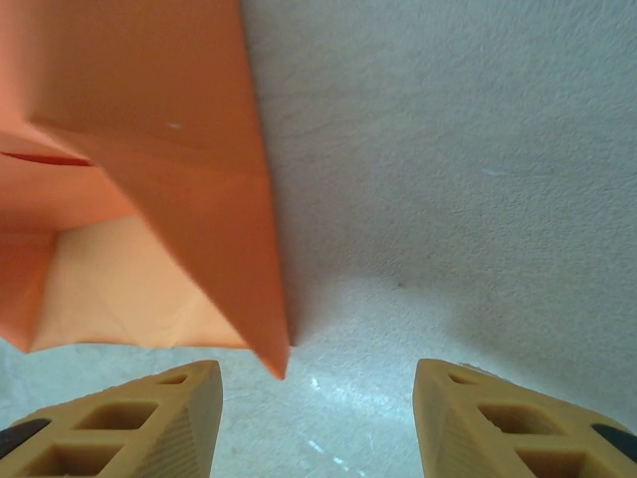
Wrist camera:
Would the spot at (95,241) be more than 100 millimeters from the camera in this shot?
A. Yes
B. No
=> A. Yes
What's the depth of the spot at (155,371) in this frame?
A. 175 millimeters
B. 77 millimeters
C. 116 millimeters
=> A. 175 millimeters
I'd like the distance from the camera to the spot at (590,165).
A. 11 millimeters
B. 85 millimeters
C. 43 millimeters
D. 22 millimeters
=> B. 85 millimeters
